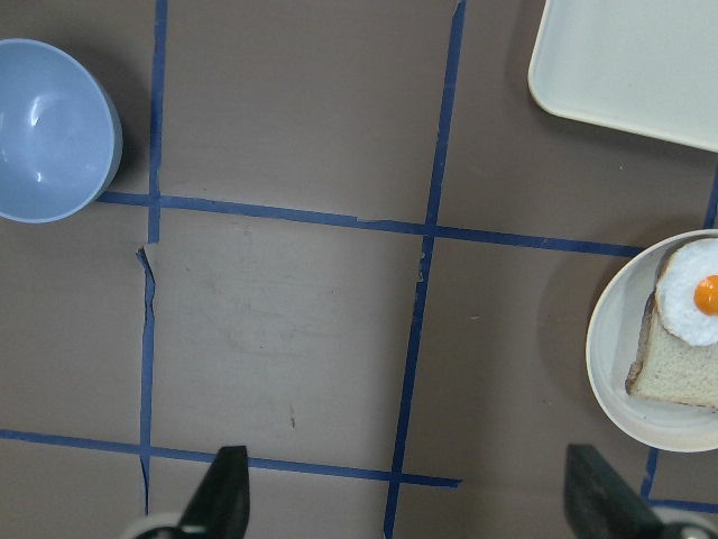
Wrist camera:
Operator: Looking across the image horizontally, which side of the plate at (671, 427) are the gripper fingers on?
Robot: left
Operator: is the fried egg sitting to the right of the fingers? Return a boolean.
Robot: true
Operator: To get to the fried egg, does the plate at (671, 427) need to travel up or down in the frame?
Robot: up
